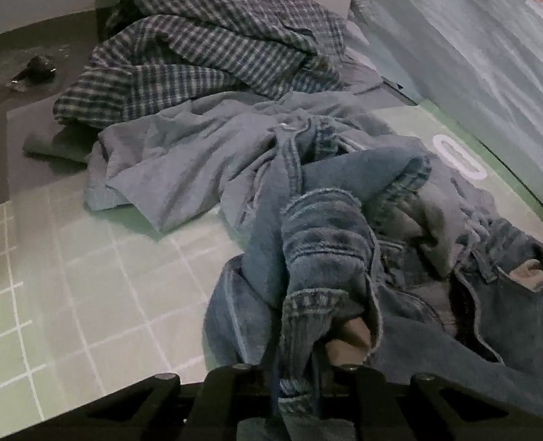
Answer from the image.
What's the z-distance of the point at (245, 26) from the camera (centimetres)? 32.4
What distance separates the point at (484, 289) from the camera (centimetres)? 27.6
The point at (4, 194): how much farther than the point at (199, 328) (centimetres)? 3.9
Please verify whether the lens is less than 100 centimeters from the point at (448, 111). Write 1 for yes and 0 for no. 1
